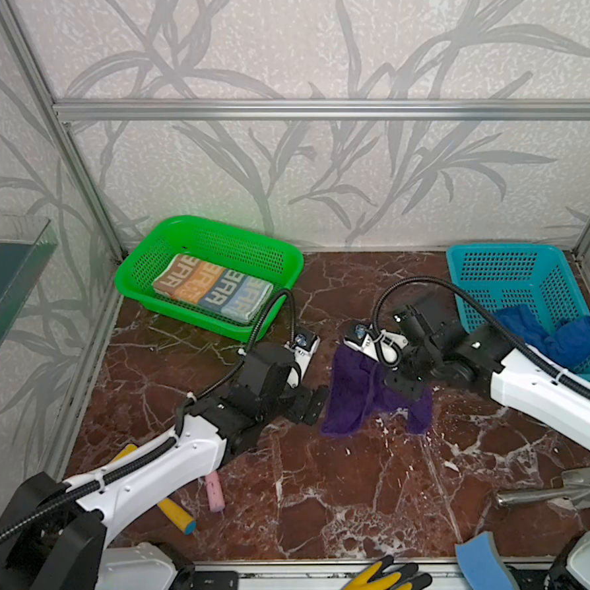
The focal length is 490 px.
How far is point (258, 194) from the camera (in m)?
1.153
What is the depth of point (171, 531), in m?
0.812
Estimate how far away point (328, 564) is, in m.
0.800
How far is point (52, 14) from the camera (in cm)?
84.3
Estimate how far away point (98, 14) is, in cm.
84.6
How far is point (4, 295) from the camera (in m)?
0.668
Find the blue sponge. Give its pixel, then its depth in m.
(494, 585), 0.731 m
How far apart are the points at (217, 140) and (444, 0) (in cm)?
51.5
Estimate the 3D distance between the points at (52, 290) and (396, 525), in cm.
81.3
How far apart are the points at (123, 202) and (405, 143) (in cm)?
67.4
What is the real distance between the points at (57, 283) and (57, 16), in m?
0.503
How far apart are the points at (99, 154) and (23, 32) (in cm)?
26.5
